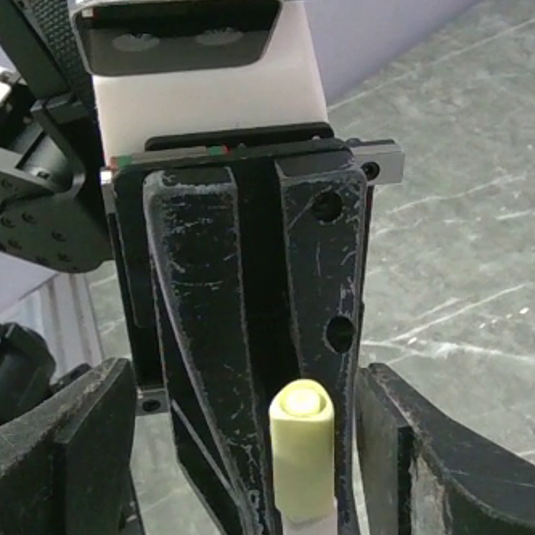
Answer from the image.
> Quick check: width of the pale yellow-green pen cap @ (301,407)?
Approximately 0.5 inches
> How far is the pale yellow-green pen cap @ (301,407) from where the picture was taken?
Approximately 5.4 inches
